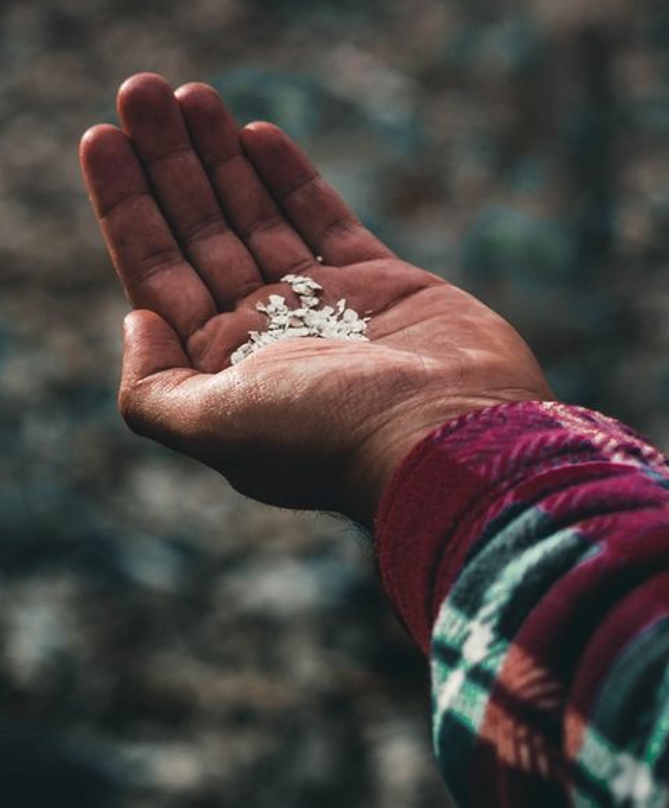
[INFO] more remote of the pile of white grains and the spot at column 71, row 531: the spot at column 71, row 531
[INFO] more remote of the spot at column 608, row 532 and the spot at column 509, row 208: the spot at column 509, row 208
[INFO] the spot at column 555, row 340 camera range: 60.5cm
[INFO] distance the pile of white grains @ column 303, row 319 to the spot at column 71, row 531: 14.1cm
